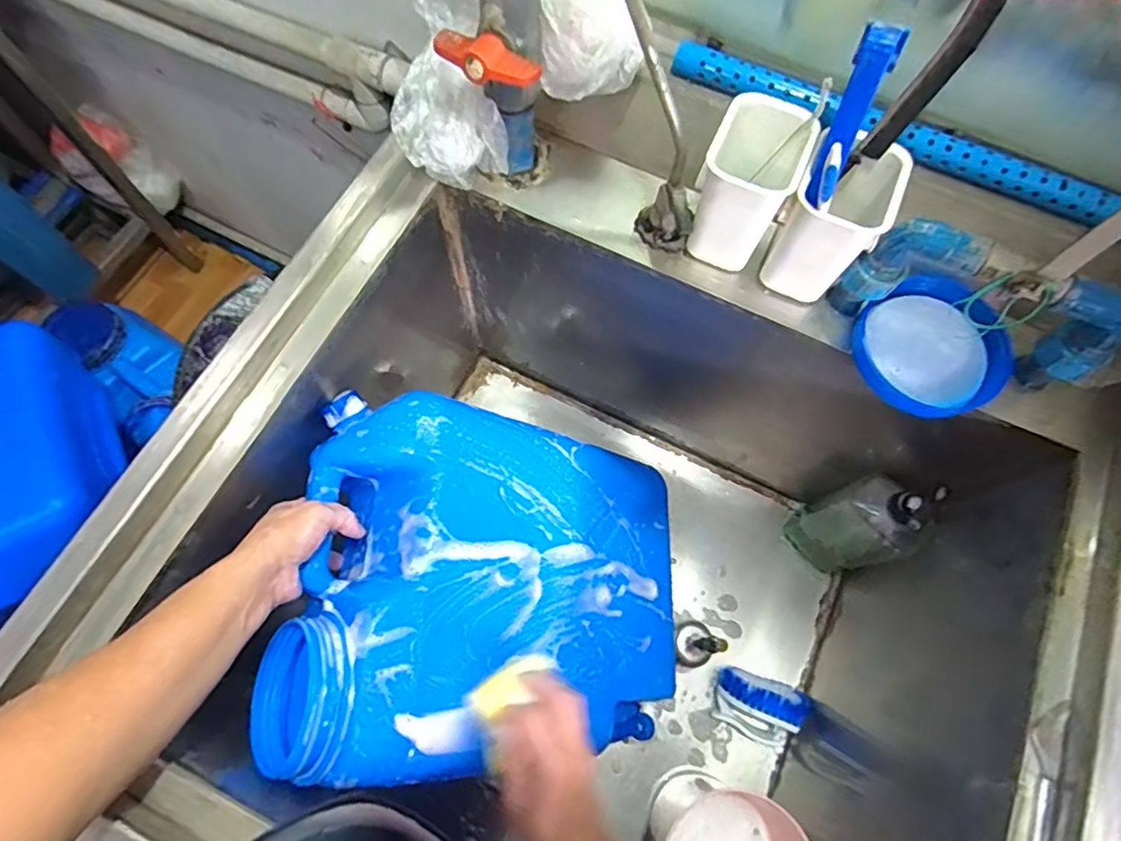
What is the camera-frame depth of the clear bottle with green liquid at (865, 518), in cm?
72.8
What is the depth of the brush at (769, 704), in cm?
75.2
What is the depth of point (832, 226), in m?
0.457
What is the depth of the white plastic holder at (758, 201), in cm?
50.4
